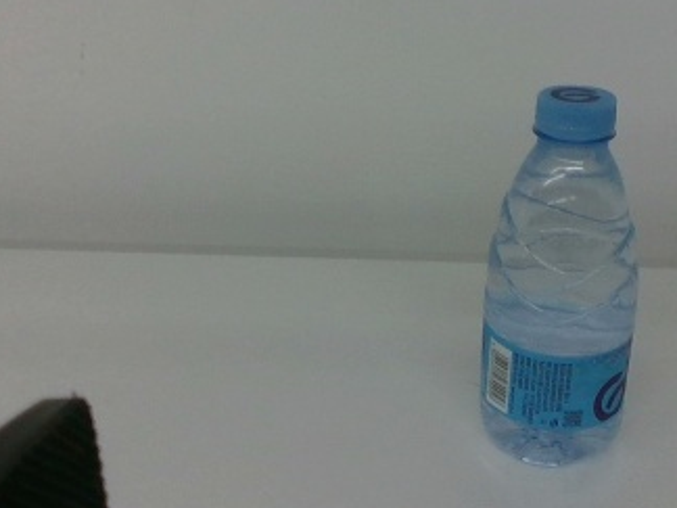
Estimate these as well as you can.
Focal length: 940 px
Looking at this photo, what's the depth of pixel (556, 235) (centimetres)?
36.1 centimetres
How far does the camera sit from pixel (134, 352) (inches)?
20.7 inches
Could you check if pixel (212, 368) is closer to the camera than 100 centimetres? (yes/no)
Yes
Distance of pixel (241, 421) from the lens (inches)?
18.4 inches
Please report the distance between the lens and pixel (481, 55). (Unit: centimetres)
60.3 centimetres
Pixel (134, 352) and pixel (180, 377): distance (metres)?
0.038 metres
